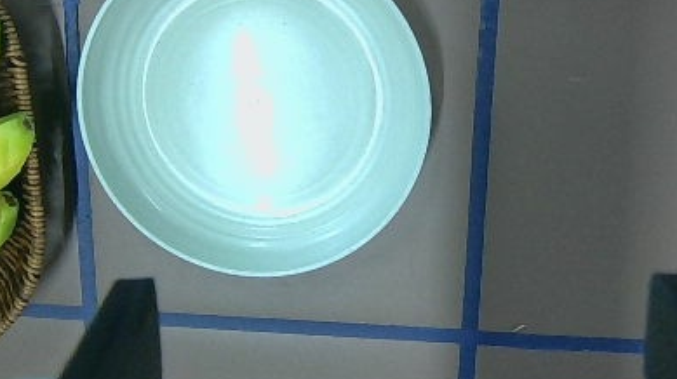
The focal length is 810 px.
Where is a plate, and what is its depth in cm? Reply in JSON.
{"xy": [253, 86], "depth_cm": 46.4}
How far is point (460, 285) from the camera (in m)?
0.490
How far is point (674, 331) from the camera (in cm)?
13.3
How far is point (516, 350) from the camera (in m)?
0.497
